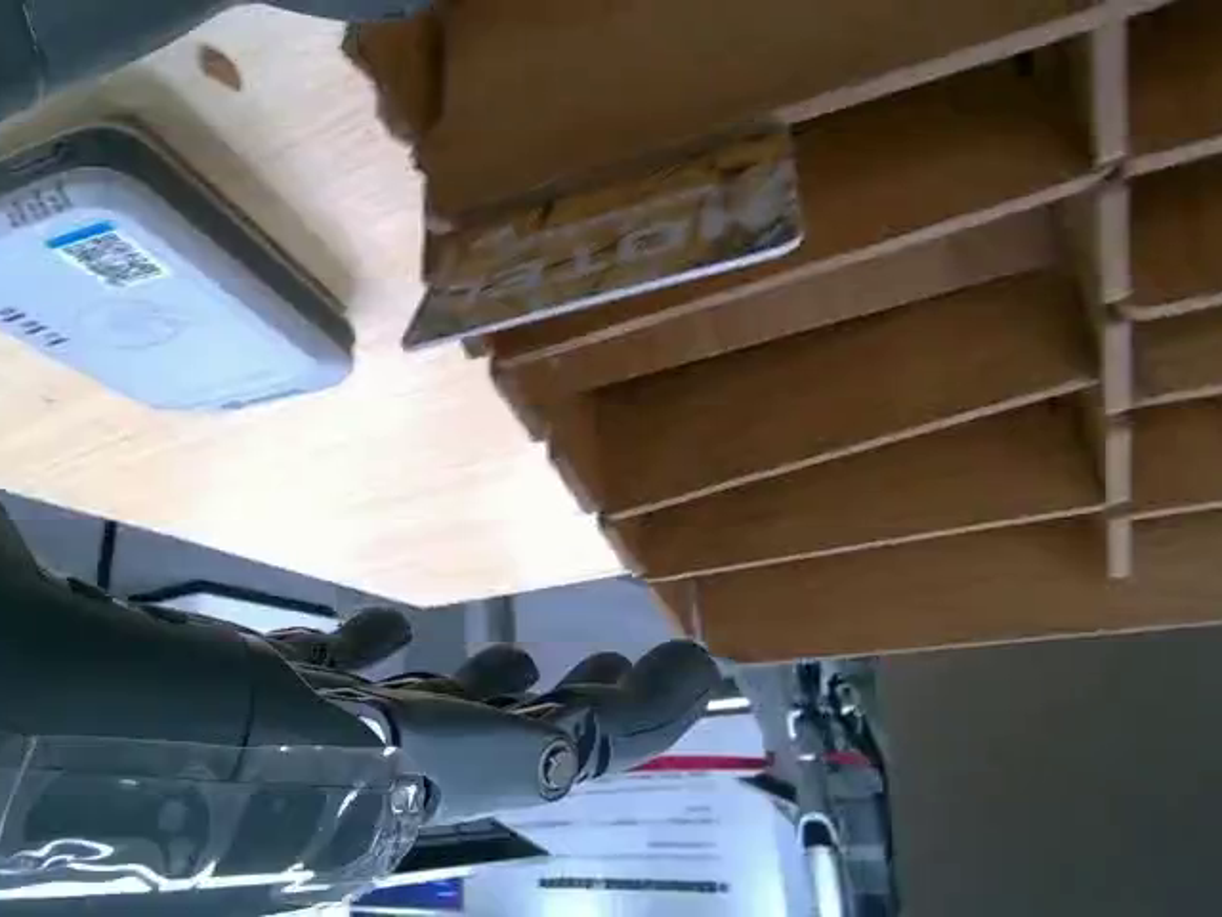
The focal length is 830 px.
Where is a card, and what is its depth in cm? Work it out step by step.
Pixel: (615, 234)
Edges: (426, 280), (798, 183)
Apparent size = √((798 − 426)² + (280 − 183)²) = 384 px
Real size ≈ 5.6 cm
Distance from the camera = focal length × real size ÷ apparent size = 830 × 5.6 ÷ 384 = 12.1 cm
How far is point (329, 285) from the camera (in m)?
0.300
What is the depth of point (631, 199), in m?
0.121
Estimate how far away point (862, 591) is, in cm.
21.0
